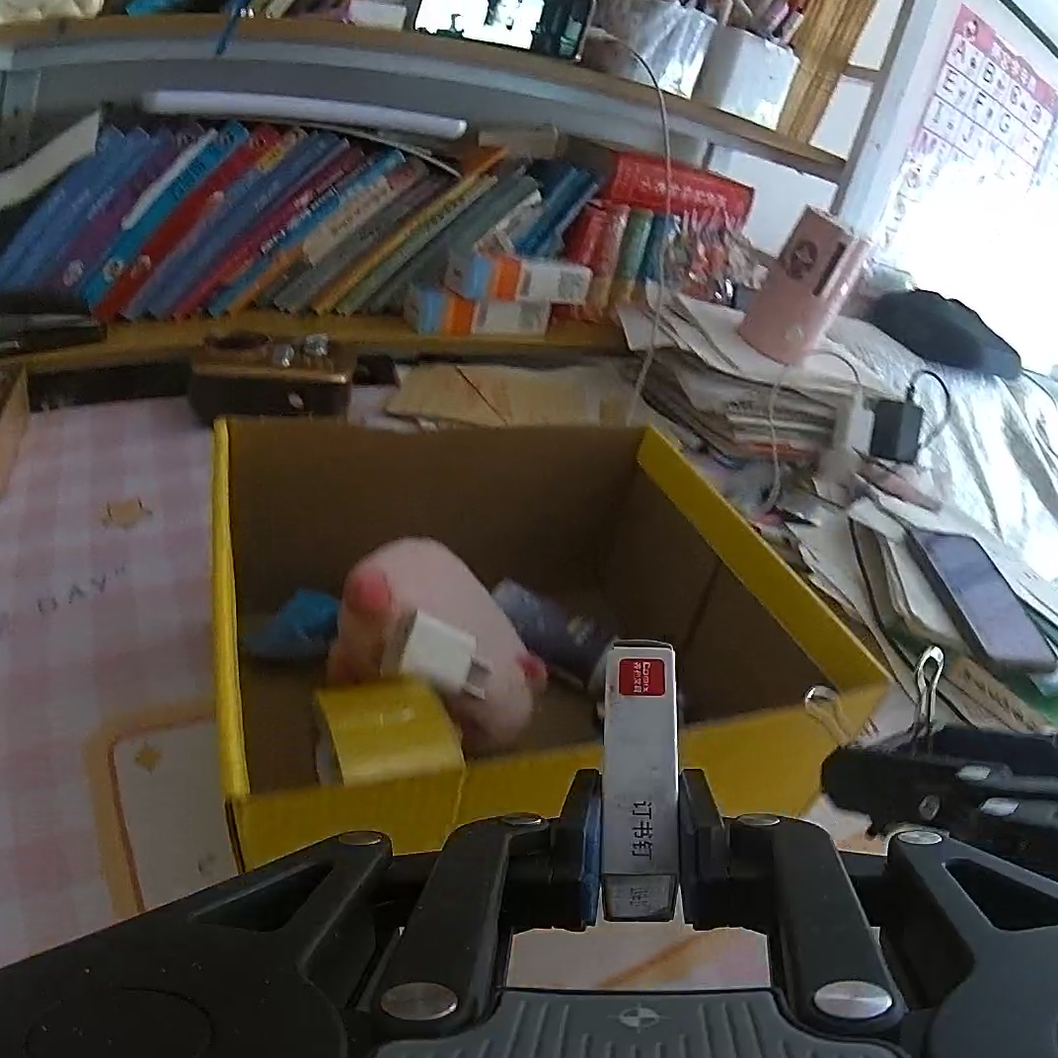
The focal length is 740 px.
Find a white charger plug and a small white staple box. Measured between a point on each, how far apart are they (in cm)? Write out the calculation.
White charger plug: at (445, 657), depth ≈ 28.7 cm
Small white staple box: at (640, 766), depth ≈ 12.3 cm
Gap across the image ≈ 7.6 cm
Depth gap = 28.7 - 12.3 = 16.4 cm
Total distance = √(gap across the image² + depth gap²) = √(7.6² + 16.4²) = 18.1 cm
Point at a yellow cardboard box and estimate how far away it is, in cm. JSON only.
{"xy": [346, 805], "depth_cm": 17.9}
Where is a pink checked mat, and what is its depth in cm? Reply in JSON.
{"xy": [21, 647], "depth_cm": 29.3}
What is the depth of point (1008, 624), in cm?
49.9
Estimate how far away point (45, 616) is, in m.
0.314
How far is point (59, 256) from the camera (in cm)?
45.0
